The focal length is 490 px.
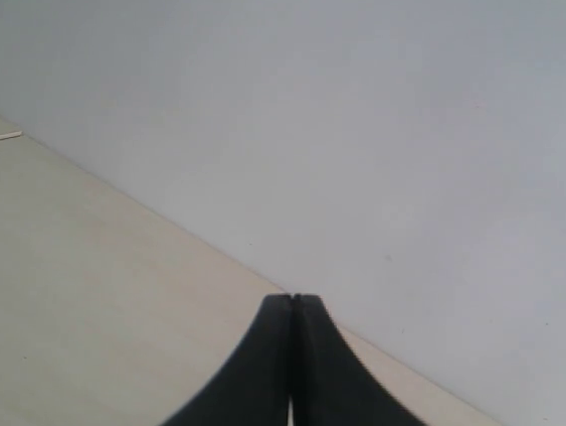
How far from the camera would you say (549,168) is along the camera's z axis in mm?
570

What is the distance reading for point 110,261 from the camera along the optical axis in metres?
0.538

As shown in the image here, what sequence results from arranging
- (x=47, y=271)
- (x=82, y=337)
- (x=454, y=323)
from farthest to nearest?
(x=454, y=323)
(x=47, y=271)
(x=82, y=337)

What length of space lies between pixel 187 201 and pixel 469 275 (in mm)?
384

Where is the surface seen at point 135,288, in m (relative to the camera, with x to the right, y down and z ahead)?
(-0.153, 0.078, 0.520)

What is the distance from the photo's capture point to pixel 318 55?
1.875 feet

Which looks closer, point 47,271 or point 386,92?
point 47,271

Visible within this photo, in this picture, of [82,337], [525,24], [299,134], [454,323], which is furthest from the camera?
[454,323]

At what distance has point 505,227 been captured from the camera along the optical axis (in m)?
0.605

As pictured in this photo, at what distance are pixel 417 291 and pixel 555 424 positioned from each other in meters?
0.275

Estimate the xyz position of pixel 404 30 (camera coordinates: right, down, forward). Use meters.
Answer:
(0.135, -0.202, 0.544)

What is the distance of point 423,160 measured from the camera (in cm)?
59.4

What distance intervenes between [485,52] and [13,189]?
1.770ft

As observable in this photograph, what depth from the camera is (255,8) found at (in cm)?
56.6

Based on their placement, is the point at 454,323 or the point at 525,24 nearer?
the point at 525,24

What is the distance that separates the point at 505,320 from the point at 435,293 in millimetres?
95

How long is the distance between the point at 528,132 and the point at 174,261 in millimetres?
441

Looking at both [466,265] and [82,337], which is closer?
[82,337]

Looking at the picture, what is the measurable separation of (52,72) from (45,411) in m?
0.453

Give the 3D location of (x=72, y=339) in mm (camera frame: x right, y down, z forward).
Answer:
(-172, 104, 415)

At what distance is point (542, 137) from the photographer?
55.8 cm

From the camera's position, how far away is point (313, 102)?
1.945 feet

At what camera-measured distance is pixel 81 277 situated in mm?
490
